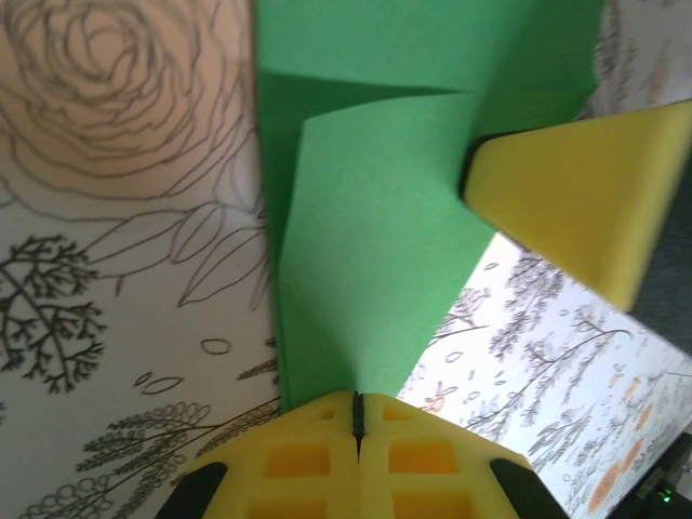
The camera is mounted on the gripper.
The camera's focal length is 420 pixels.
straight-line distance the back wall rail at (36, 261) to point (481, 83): Back wall rail not found
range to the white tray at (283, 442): White tray not found
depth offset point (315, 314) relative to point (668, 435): -29 cm
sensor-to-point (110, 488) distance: 7 cm
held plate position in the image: Held plate not found
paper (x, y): (368, 238)
